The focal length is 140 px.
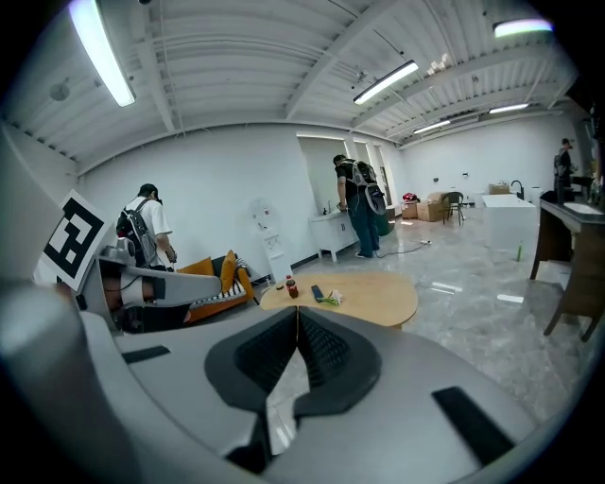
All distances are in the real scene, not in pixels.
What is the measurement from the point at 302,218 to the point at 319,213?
1.352 ft

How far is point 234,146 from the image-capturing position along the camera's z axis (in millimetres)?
1969

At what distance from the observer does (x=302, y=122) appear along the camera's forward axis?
2344mm

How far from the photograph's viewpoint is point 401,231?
287.3 cm

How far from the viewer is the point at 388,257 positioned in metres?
1.974

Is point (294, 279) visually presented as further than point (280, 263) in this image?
No

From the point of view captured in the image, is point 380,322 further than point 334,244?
No

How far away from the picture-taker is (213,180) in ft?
6.145

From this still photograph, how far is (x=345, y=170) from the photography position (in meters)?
1.929

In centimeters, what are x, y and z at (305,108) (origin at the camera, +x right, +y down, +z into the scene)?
(9.1, -247.7, 216.9)

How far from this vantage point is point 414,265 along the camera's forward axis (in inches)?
60.59

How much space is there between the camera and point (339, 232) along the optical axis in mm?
2430

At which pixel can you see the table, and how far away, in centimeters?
(374, 297), 69.2 centimeters

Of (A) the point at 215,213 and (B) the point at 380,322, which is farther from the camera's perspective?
(A) the point at 215,213

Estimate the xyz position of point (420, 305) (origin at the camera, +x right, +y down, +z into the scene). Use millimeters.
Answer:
(1025, 581, 955)

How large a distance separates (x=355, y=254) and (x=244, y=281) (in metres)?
1.850

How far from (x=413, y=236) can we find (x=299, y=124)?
3206mm

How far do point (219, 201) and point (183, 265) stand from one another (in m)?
1.088
